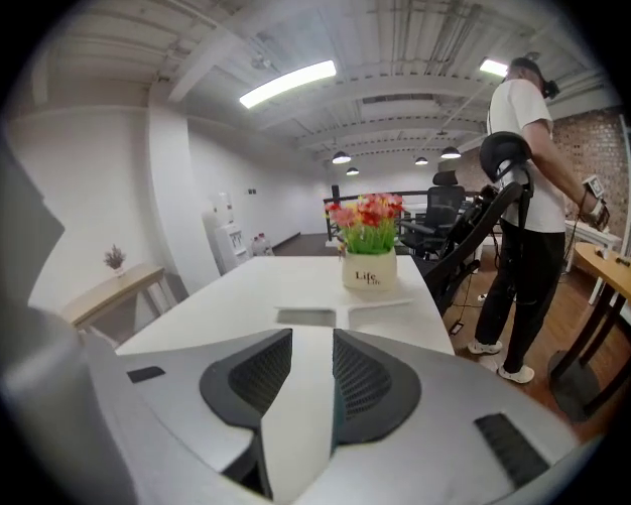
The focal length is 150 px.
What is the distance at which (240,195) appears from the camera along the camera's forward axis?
2.476 metres

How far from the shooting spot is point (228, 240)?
6.123 feet

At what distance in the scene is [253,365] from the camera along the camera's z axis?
66 mm

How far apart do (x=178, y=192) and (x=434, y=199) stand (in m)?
2.915

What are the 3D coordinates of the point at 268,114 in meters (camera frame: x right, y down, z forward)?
(-0.870, -2.566, 2.164)

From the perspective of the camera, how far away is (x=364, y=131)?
313.6cm

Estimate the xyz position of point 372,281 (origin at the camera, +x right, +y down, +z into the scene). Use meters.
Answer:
(0.118, 0.061, 0.302)

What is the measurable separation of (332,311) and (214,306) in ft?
0.929

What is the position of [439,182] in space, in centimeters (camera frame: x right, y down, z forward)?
(135.2, -74.7, 129.0)

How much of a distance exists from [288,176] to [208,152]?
2.249 meters

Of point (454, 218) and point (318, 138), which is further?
point (318, 138)

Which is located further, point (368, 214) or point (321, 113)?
point (321, 113)

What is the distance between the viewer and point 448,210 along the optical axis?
1.244m

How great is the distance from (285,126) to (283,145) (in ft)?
2.023

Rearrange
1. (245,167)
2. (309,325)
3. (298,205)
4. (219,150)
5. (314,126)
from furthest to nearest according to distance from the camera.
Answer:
(298,205)
(314,126)
(245,167)
(219,150)
(309,325)

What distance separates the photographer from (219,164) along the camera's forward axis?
2.000 m

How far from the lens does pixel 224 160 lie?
6.770 feet

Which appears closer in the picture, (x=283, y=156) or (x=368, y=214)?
(x=368, y=214)

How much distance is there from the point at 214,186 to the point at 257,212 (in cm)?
102.4

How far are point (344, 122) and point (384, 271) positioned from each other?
4.306 metres

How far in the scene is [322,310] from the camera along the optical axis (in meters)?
0.278

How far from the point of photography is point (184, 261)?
1.472 metres

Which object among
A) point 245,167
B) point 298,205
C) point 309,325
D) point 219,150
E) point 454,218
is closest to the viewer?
point 309,325
